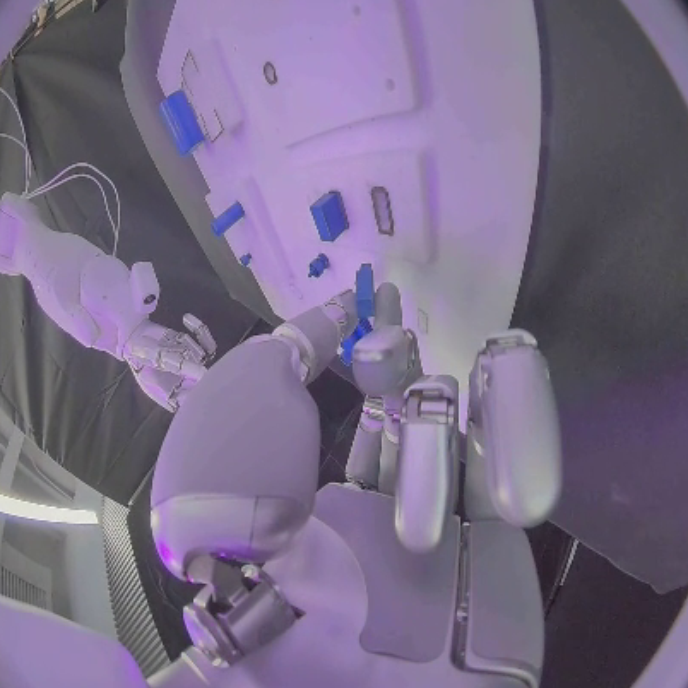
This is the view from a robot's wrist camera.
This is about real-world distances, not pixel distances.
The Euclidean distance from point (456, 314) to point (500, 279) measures 0.039 m.
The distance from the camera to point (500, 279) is 0.103 m.
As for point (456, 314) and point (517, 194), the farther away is point (456, 314).
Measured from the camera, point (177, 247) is 0.817 m away.
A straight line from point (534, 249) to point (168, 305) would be 1.181 m long.
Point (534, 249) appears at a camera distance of 0.083 m.
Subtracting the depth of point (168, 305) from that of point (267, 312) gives -0.383 m.
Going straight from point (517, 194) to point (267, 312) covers 0.470 m.
